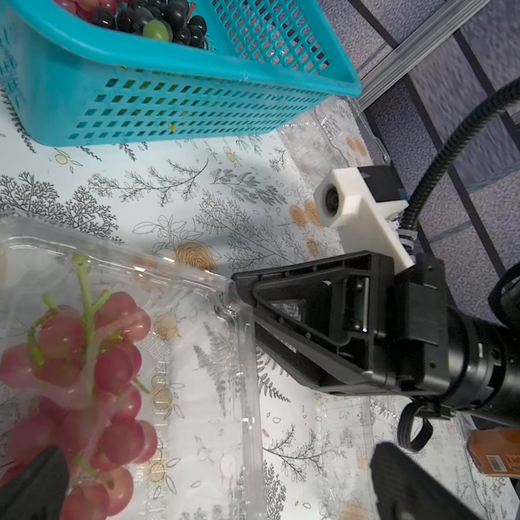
[request] Suppose the image is mirrored across its vertical midline. Is the teal basket located at 96,86 then right or left of centre?
[reply] right
[request] Suppose the image is mirrored across its vertical midline. Is the teal basket located at 96,86 then right or left of centre?
[reply] right
